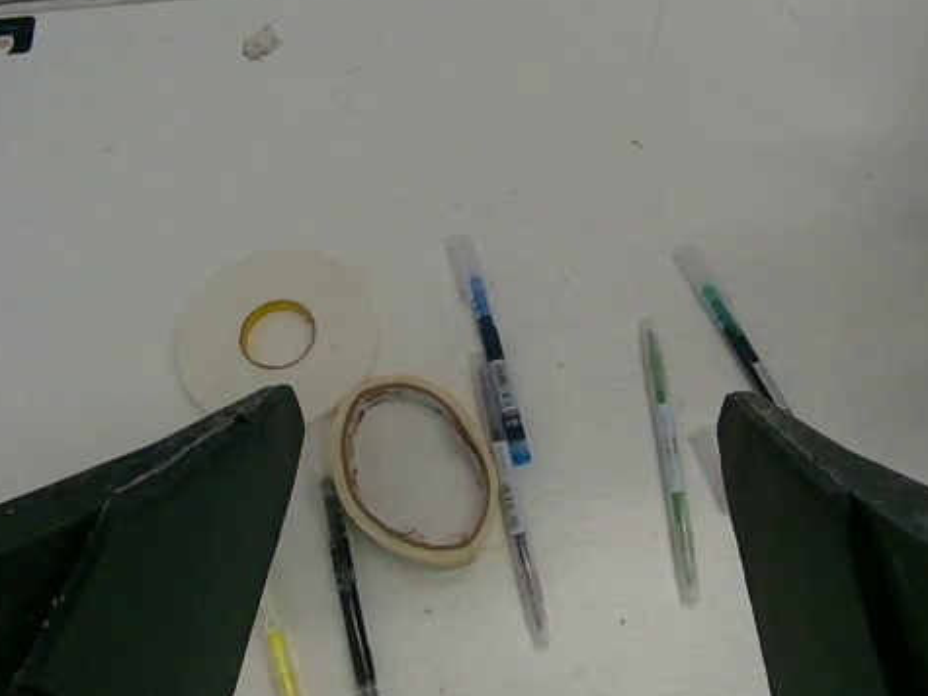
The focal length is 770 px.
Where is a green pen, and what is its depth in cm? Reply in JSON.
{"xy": [651, 350], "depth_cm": 43.2}
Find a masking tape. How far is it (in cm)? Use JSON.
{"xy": [385, 390], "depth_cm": 40.8}
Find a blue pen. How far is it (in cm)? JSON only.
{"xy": [464, 259], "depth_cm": 45.3}
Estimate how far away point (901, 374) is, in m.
0.44
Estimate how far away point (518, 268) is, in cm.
45.5
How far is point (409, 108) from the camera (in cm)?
50.5
